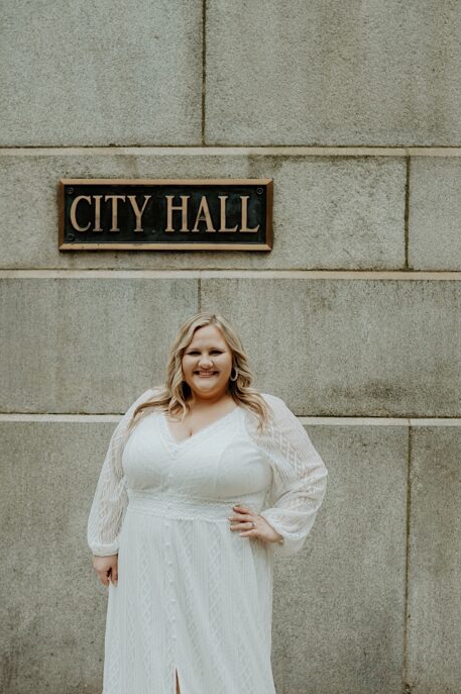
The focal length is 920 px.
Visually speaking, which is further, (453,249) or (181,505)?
(453,249)

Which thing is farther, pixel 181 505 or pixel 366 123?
pixel 366 123

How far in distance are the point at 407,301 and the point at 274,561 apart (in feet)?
5.25

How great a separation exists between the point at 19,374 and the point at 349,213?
2037 mm

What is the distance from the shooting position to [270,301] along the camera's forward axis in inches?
201

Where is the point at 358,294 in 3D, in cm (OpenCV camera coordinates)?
(70, -29, 512)

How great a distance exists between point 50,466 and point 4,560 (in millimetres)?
593

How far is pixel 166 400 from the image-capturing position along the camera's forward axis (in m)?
3.55

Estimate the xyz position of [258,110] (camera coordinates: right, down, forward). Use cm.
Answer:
(16, -131, 521)

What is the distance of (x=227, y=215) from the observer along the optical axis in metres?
5.15

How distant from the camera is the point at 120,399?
5114mm

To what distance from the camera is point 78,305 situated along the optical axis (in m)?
5.12

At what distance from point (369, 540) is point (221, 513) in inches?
75.9

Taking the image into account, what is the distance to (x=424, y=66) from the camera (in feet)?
17.1

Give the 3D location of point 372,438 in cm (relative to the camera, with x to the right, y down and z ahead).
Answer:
(78, 50, 506)

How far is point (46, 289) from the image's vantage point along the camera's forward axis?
5.12 metres

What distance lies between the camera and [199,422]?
3.45 m

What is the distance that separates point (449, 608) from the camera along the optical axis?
507cm

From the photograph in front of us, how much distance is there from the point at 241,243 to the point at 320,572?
186cm

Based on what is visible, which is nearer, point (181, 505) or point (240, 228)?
point (181, 505)

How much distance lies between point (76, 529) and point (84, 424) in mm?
588
